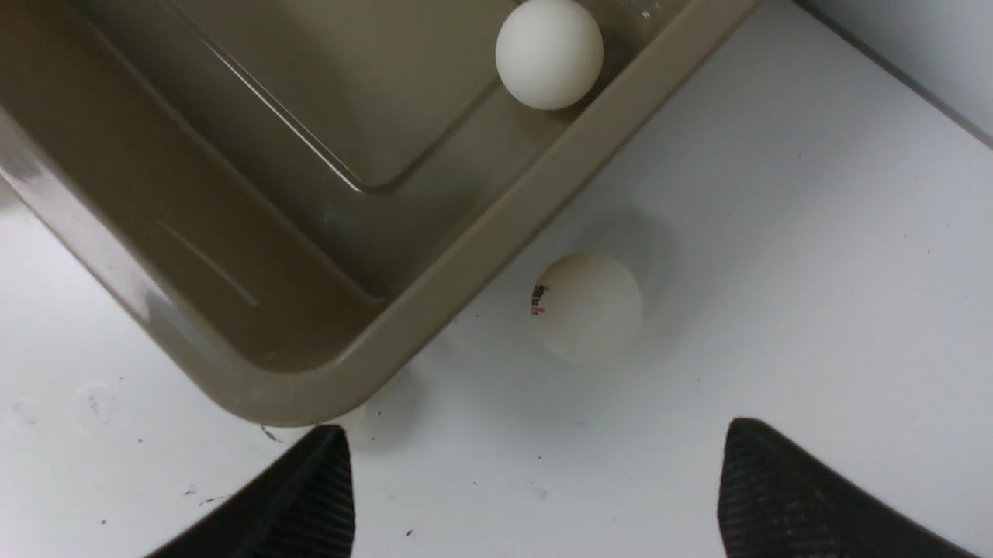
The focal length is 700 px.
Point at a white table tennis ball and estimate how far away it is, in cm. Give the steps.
Pixel: (549, 41)
Opposite edges: (496, 55), (603, 55)
Apparent size = 603 - 496 = 107 px
Actual size ≈ 3.8 cm
Depth = focal length * actual size / apparent size = 700 * 3.8 / 107 = 24.9 cm
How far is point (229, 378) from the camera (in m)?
0.188
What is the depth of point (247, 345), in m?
0.194
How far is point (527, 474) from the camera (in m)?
0.270
